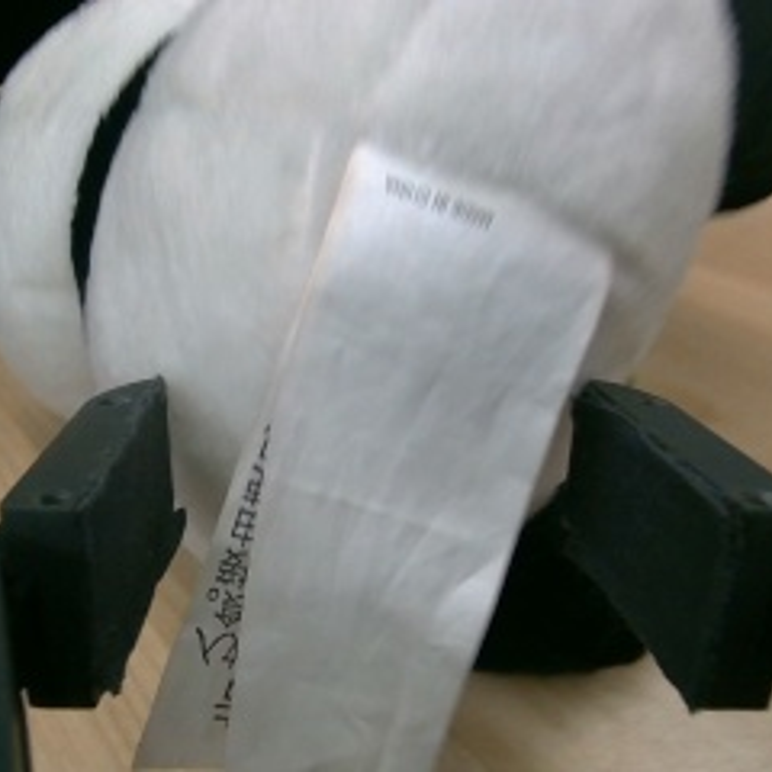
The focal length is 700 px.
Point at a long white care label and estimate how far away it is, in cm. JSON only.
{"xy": [445, 323], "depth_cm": 9.8}
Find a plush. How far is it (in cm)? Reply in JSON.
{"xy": [638, 110], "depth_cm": 9.5}
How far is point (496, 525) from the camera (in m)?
0.100
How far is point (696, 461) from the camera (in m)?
0.074
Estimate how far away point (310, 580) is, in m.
0.104
